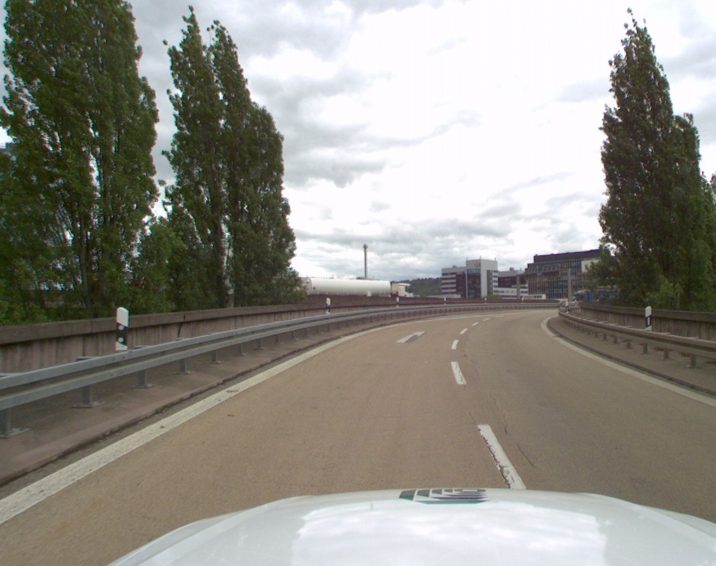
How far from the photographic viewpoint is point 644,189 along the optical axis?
2414 cm

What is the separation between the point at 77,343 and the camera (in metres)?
8.70

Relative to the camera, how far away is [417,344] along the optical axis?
16015 millimetres

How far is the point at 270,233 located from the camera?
34203 mm

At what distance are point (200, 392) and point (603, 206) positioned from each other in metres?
26.9

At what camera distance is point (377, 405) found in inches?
285

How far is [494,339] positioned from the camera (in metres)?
18.1

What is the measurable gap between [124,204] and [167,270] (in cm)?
729

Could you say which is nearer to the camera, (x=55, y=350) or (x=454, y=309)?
(x=55, y=350)

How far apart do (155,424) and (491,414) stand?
3.98 meters

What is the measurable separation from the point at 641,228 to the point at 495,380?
61.3ft

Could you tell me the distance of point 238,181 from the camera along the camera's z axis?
30.8 metres

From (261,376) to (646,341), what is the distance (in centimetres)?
866

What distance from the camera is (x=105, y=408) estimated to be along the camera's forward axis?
23.1 ft

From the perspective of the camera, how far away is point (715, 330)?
1087 cm

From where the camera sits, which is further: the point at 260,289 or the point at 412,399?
the point at 260,289

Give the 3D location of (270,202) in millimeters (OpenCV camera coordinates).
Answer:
(-4754, -4529, 31465)

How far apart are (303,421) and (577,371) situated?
20.9ft

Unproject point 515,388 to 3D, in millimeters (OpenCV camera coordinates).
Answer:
(2630, 1715, 8427)

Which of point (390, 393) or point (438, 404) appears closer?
point (438, 404)

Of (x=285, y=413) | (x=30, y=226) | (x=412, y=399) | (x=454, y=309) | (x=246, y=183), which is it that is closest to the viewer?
(x=285, y=413)

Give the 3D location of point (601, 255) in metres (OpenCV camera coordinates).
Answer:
(13.46, -1.53, 27.48)

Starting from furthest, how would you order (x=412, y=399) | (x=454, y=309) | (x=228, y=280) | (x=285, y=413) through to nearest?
(x=454, y=309), (x=228, y=280), (x=412, y=399), (x=285, y=413)
